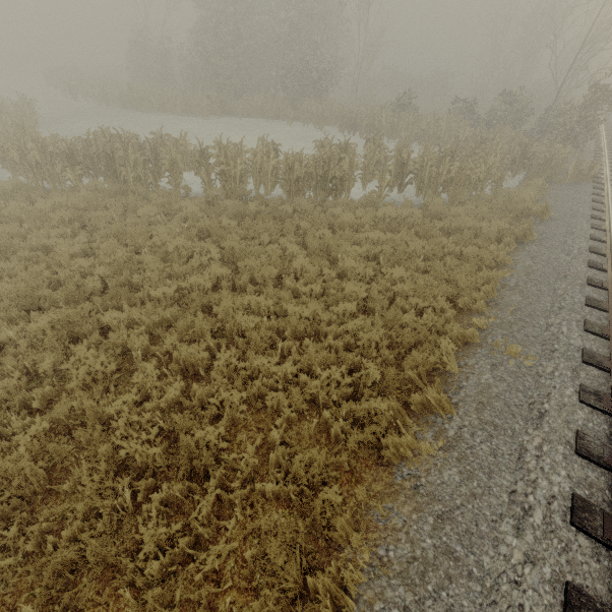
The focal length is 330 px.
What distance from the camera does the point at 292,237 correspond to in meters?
9.99

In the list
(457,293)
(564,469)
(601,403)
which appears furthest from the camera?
(457,293)

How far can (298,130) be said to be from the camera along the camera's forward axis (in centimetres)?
2457

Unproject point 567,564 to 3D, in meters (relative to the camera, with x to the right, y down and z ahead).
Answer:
(2.74, 2.70, 3.47)

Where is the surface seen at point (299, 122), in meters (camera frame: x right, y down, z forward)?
(-0.55, -15.41, 26.93)

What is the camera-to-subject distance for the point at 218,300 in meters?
7.18

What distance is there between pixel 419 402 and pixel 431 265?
14.1ft

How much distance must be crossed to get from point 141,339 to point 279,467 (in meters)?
3.45

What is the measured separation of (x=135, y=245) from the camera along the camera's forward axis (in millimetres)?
9120

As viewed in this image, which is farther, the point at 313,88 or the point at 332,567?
the point at 313,88

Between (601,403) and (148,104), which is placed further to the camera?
(148,104)

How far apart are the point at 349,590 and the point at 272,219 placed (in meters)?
9.65

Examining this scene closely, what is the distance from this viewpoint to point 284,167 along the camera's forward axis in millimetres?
11852

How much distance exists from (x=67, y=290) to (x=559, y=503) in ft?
30.2

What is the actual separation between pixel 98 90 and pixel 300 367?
34226 mm

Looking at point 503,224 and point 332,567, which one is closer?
point 332,567

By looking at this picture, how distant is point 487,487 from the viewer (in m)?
4.19

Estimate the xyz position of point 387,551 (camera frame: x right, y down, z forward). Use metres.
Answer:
(0.92, 2.75, 3.72)

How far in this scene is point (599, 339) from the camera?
6272 millimetres

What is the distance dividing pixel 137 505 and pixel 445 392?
16.0 ft

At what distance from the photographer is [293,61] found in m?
27.1

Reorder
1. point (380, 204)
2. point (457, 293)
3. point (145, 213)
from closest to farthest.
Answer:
point (457, 293), point (145, 213), point (380, 204)

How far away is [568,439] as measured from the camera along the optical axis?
4.59m
